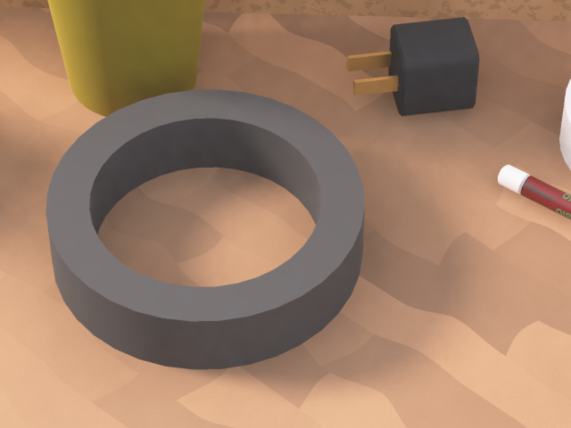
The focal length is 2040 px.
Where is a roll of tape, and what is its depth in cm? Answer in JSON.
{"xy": [208, 312], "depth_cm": 63.6}
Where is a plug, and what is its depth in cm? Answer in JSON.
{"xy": [425, 67], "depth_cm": 71.0}
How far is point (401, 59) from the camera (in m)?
0.711
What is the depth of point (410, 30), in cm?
71.9
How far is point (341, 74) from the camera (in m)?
0.744
